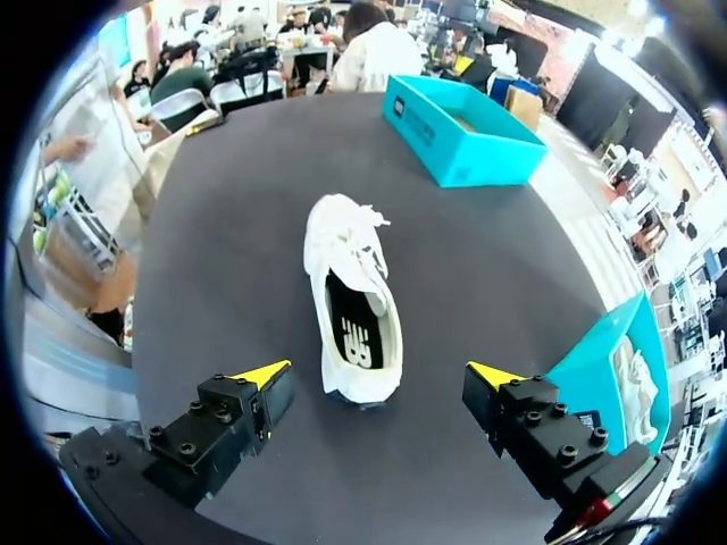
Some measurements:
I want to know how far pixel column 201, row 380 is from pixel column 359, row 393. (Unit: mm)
232 millimetres.
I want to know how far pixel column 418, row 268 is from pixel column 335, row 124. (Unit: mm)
471 millimetres.
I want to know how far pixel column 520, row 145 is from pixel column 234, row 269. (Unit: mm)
598 millimetres.
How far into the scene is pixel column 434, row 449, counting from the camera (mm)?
245 millimetres.
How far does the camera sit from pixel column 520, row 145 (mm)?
391 millimetres.
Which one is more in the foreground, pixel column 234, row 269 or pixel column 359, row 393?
Pixel column 359, row 393.
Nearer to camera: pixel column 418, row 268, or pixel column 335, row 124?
Pixel column 418, row 268.
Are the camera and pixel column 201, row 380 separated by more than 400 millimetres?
No.
